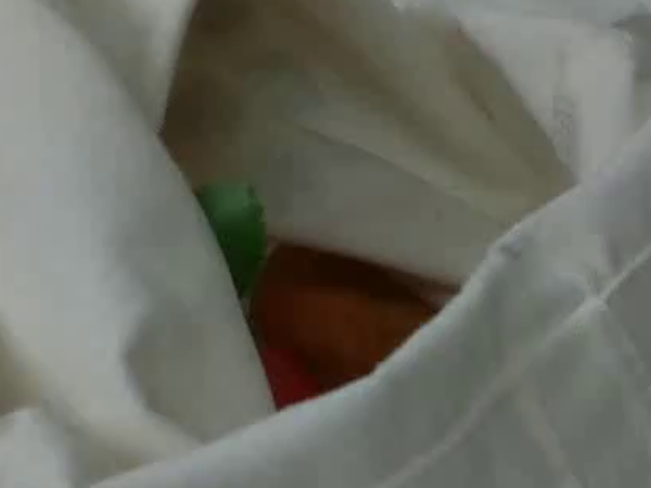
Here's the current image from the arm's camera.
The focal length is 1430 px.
Query: which one is more distant the point at (152, 146) or the green stem at (238, 217)
Result: The green stem at (238, 217).
Query: i need the depth for the point at (306, 37)
Result: 32.6 centimetres.
Query: How much is the distance from the point at (306, 37) to the red-orange vegetable at (335, 319)?
Result: 6.8 centimetres.
Query: From where the camera sits, does the point at (601, 154) lie nearer than the red-orange vegetable at (335, 319)? Write 1 for yes and 0 for no.
Result: 1
Query: Say the depth of the point at (555, 22).
Result: 30.3 centimetres.
Query: How far apart, point to point, are the point at (555, 22) and the green stem at (238, 217)?
Result: 7.8 centimetres.
Query: What's the z-distance of the point at (412, 398) from the camera?
Result: 21.3 centimetres.
